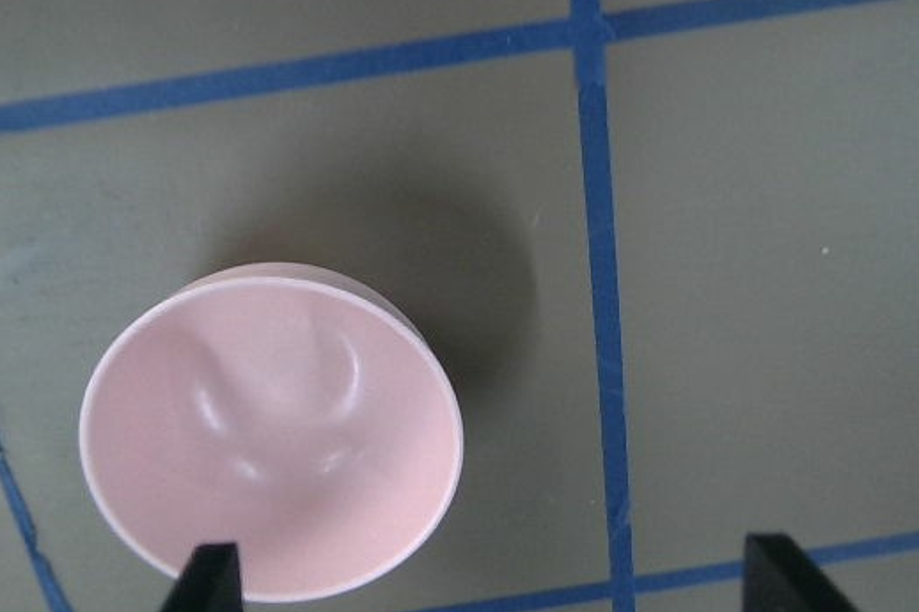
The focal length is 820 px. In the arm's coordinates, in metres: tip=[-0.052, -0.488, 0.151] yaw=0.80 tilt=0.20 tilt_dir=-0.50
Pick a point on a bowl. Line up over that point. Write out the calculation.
Bowl: pixel (274, 414)
Where the gripper would land: (437, 298)
Offset right in the picture ≈ -0.064 m
Offset up in the picture ≈ -0.045 m
Picture right, in the arm's axes = (cos(yaw), sin(yaw)) = (cos(0.80), sin(0.80)) = (0.697, 0.717)
Picture up, in the arm's axes = (-sin(yaw), cos(yaw)) = (-0.717, 0.697)
Move = offset right × picture right + offset up × picture up = -0.064 × (0.697, 0.717) + (-0.045) × (-0.717, 0.697) = (-0.012, -0.077) m
Target = tip + move = (-0.052, -0.488) + (-0.012, -0.077) = (-0.064, -0.565) m
Length of the move = √((-0.012)² + (-0.077)²) = 0.078 m
Lined up already (within 0.02 m)? 0.078 ≥ 0.02, so no
